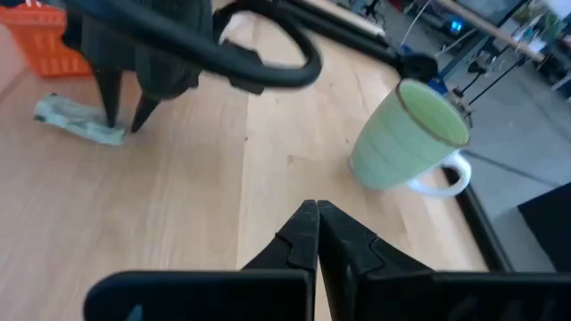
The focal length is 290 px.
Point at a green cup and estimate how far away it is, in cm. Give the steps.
Position in the image: (413, 136)
Endpoints: (361, 130), (466, 143)
Apparent span = √((466 - 361)² + (143 - 130)²) = 106 px
True span ≈ 9.8 cm
Distance from the camera = focal length × true span / apparent span = 290 × 9.8 / 106 = 26.8 cm
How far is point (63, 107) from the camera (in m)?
0.23
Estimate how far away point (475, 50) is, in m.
2.50
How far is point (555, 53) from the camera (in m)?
4.56
